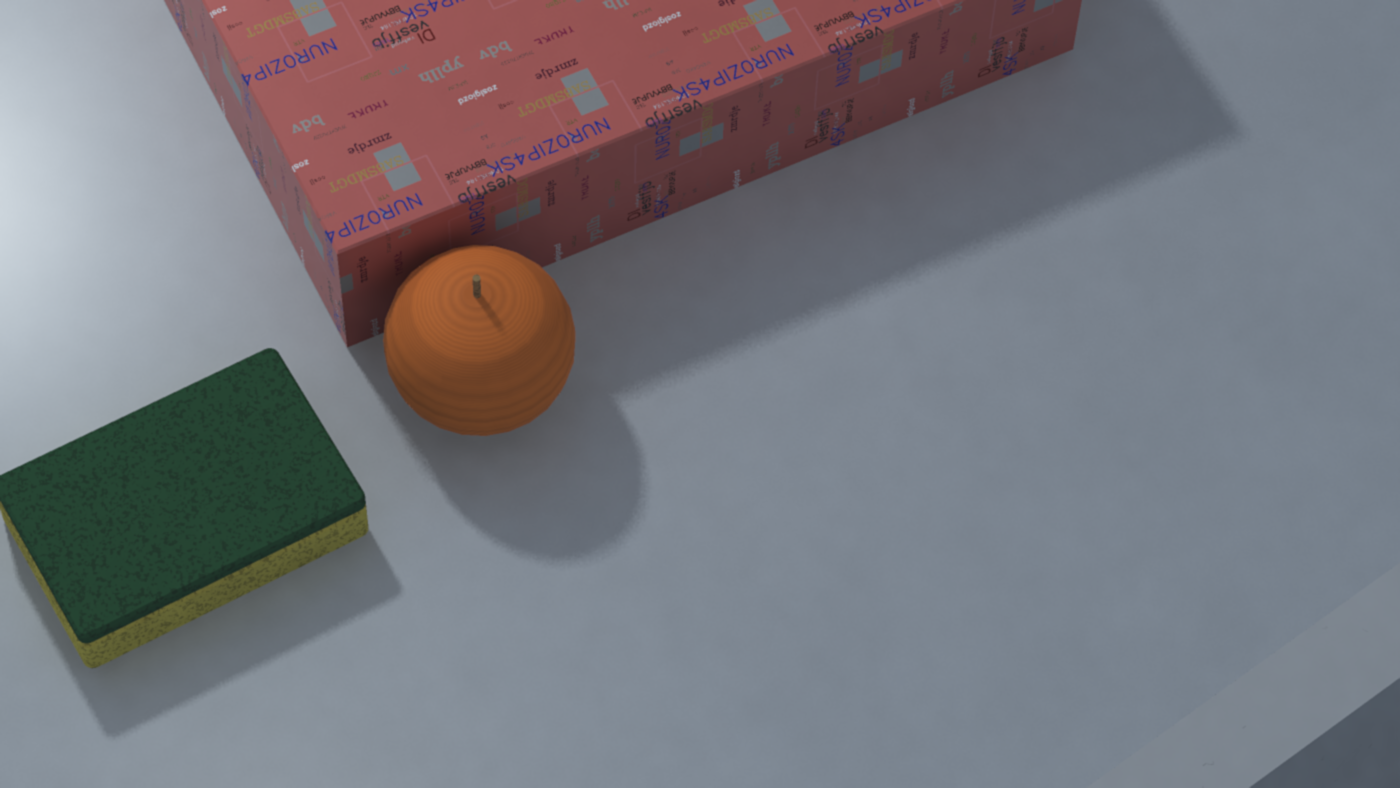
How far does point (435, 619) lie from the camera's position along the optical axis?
49.60 inches

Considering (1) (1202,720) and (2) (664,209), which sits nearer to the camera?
(1) (1202,720)

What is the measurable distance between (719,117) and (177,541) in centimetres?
22.2

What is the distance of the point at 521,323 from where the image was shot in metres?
1.253

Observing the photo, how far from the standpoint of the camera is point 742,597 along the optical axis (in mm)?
1266

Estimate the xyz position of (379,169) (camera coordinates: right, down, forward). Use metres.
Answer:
(-0.101, -0.071, 1.272)

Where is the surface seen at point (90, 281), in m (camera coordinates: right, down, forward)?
(-0.200, -0.037, 1.319)

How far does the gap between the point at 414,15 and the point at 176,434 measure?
15.8 centimetres

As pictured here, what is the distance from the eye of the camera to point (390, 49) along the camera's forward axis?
4.249ft

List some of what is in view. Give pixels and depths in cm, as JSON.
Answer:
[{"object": "sponge", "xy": [182, 507], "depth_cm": 125.0}]

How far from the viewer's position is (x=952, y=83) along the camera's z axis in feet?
4.435

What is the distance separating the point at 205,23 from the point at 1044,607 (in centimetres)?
33.3

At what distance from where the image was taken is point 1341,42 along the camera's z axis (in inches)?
54.20

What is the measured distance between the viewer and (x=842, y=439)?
4.249ft

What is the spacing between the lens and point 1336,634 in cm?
84.0

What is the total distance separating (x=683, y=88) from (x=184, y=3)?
0.176 metres

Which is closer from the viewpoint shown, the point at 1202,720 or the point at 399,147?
the point at 1202,720
